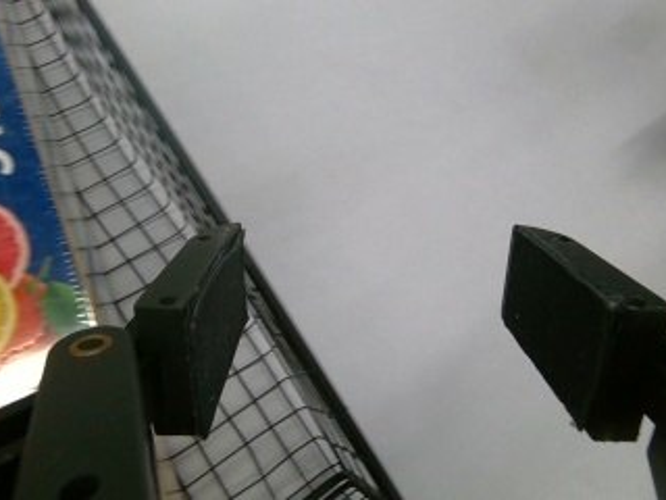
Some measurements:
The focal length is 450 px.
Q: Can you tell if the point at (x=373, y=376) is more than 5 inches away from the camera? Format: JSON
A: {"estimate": true}
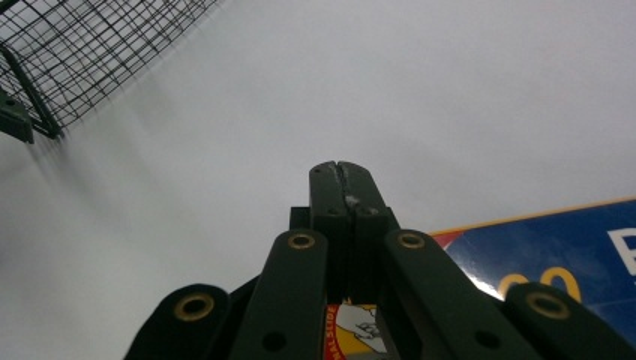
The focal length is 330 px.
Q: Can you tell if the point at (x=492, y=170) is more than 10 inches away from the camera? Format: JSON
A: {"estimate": false}
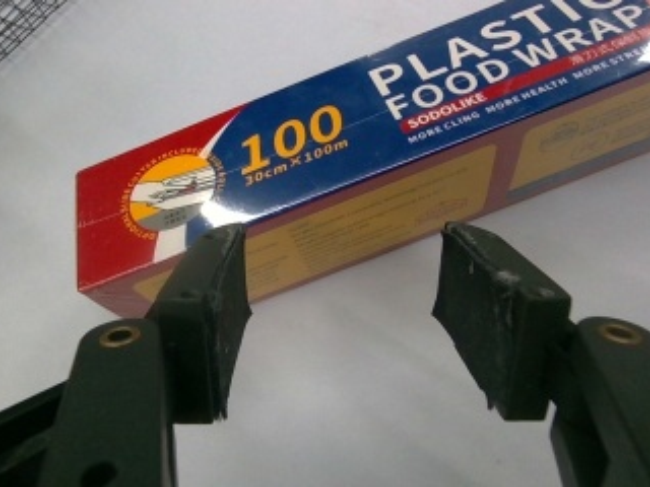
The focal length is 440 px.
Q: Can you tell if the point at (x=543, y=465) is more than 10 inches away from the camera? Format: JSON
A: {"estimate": false}
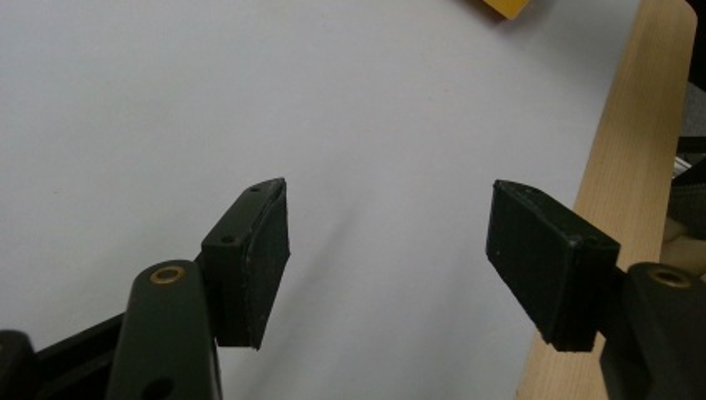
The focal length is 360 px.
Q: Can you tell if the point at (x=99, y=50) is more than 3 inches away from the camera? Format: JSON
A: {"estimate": true}
